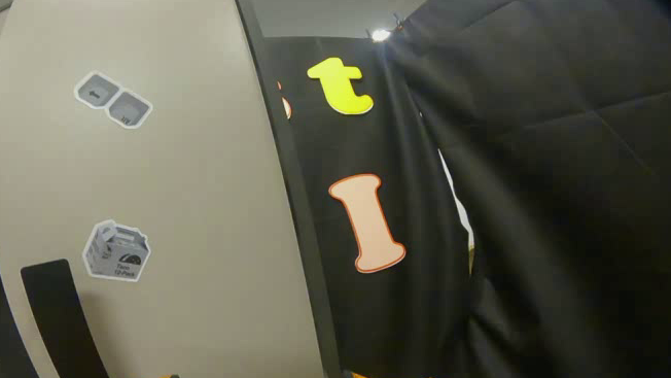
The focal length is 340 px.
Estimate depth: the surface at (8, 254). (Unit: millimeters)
167
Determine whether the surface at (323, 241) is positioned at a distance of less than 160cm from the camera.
yes
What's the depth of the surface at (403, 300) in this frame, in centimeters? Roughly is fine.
90
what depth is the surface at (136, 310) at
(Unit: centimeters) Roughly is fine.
22
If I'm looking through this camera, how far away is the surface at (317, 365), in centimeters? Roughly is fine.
28
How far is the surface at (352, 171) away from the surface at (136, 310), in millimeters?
794
